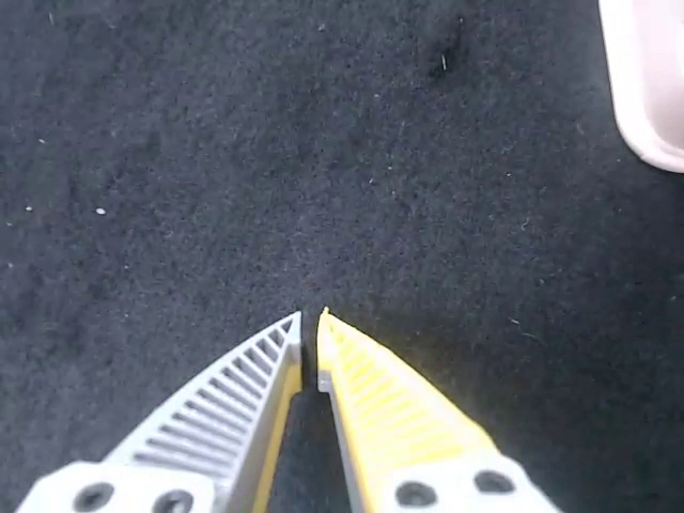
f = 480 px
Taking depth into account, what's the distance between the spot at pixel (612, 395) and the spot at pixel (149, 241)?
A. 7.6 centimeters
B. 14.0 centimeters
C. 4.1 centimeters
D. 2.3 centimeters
B.
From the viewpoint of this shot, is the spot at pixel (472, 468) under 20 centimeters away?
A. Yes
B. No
A.
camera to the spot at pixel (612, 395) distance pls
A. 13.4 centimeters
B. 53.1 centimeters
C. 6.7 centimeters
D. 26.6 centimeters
A.
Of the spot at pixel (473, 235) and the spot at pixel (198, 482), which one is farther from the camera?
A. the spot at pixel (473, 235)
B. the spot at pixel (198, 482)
A.
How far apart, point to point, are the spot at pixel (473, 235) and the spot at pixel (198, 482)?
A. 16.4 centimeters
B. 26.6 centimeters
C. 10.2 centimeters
C.
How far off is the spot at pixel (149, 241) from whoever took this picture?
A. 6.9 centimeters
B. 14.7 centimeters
B.
